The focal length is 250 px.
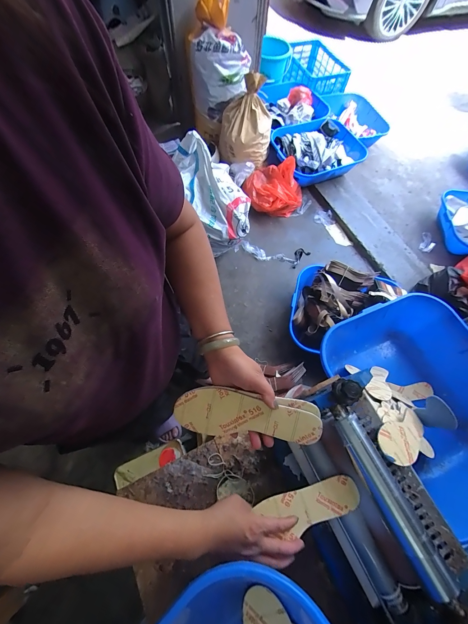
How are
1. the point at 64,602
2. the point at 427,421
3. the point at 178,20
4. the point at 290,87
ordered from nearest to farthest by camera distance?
the point at 427,421
the point at 64,602
the point at 178,20
the point at 290,87

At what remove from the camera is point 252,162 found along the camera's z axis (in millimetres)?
1796

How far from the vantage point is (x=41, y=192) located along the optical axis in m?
0.16

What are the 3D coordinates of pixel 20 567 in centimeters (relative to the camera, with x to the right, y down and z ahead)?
(-22.6, 27.1, 27.0)

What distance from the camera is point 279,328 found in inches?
56.44

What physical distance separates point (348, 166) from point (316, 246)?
2.146 feet

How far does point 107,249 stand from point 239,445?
552 millimetres

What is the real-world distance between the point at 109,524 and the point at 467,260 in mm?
2150

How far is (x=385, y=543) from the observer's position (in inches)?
16.95

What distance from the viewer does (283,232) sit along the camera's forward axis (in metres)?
1.76

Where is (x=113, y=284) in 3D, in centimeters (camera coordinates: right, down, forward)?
(-10.0, -2.3, 21.2)

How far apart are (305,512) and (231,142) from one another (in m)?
1.95

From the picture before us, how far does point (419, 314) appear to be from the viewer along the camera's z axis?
92.0 cm

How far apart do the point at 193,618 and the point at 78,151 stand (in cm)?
68.3

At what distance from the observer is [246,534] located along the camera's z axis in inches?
14.70

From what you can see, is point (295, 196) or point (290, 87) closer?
point (295, 196)

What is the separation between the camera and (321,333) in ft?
4.16

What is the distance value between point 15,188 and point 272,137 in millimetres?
2105

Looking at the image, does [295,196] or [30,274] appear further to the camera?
[295,196]

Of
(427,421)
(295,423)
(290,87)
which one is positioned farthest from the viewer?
(290,87)

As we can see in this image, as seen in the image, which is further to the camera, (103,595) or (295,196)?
(295,196)

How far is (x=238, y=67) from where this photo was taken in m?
1.60

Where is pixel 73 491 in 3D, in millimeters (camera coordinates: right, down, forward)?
(-215, 241, 341)
